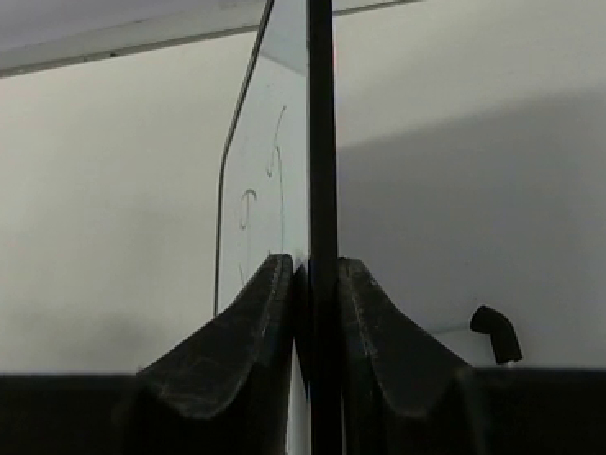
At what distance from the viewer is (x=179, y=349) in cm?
9.2

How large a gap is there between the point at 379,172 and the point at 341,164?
23 mm

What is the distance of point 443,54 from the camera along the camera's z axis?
12.42 inches

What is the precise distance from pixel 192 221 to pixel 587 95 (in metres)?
0.224

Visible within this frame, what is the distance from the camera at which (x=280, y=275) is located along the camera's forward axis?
127 mm

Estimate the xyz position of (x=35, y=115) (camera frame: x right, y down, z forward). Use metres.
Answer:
(-0.214, -0.090, 0.512)

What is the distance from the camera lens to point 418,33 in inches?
12.88

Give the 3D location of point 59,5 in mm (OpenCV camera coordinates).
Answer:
(-186, -170, 483)

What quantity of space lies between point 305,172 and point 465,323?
16.6 cm

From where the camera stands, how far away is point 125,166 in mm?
432

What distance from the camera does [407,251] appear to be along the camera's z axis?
0.982 ft

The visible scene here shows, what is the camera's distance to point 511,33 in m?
0.297

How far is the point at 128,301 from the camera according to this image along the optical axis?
1.293 feet

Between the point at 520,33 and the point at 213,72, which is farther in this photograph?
the point at 213,72

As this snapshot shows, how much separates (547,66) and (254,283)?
0.709ft

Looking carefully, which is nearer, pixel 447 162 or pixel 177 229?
pixel 447 162

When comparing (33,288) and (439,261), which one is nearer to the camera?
(439,261)

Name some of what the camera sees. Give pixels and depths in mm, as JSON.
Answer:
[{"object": "board", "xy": [316, 117], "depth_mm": 133}]
